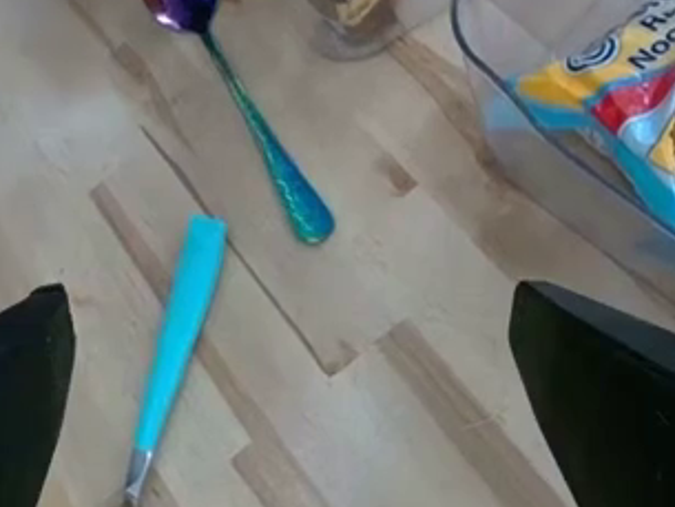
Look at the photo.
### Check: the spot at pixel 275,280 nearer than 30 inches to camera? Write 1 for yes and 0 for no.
1

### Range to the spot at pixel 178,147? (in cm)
36.8 centimetres.

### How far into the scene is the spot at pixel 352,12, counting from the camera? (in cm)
34.8 centimetres.

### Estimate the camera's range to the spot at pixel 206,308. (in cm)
34.2 centimetres.

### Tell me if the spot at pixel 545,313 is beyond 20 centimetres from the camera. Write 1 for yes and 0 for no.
0

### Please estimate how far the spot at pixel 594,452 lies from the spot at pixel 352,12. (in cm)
28.6 centimetres.

